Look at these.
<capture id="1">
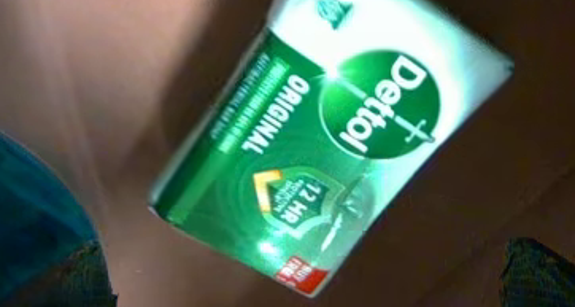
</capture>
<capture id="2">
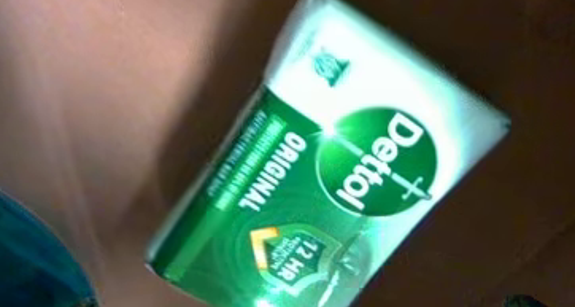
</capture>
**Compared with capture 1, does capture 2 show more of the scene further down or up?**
Up.

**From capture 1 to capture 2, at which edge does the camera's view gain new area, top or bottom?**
Top.

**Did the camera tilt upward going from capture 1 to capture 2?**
Yes.

